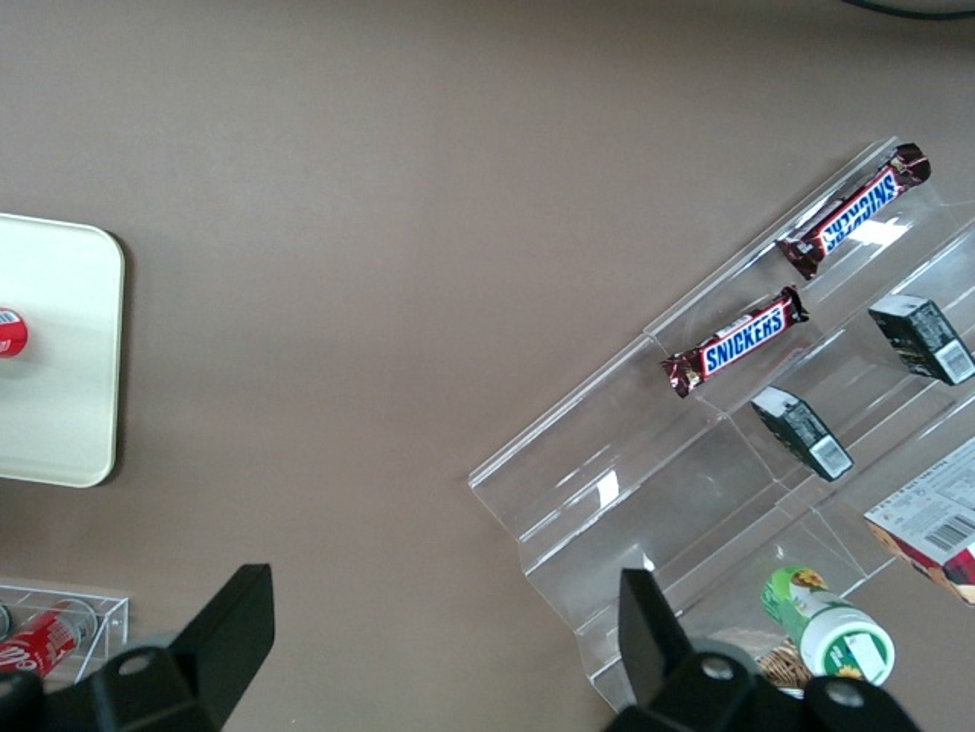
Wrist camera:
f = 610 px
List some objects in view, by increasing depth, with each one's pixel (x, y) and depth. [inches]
- small black box: [789, 418], 18.3 in
- brown candy bar: [684, 371], 20.9 in
- clear plastic display rack: [623, 471], 23.8 in

